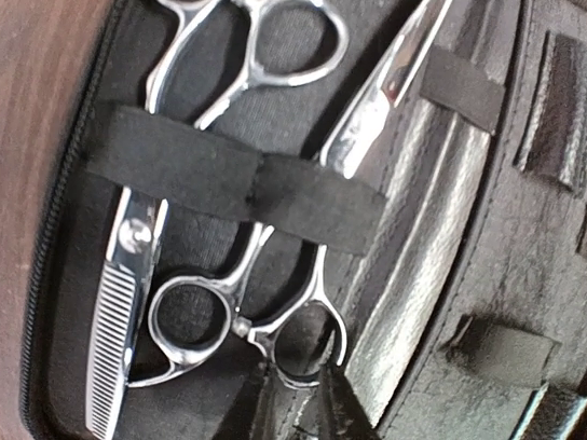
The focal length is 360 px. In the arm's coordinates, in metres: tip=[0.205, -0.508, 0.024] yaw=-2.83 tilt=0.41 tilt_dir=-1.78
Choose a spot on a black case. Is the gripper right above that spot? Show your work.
Black case: pixel (479, 234)
Where the gripper would land: (292, 369)
Offset right in the picture: about 0.059 m
Offset up in the picture: about 0.039 m
Picture right, in the arm's axes = (cos(yaw), sin(yaw)) = (cos(-2.83), sin(-2.83)) = (-0.952, -0.307)
Picture up, in the arm's axes = (-sin(yaw), cos(yaw)) = (0.307, -0.952)
Move = offset right * picture right + offset up * picture up = 0.059 * (-0.952, -0.307) + 0.039 * (0.307, -0.952) = (-0.044, -0.055) m
Target = tip + move = (0.205, -0.508) + (-0.044, -0.055) = (0.161, -0.563) m
Length of the move = sqrt((-0.044)^2 + (-0.055)^2) = 0.070 m
Lined up (within 0.02 m)? 0.070 >= 0.02, so no
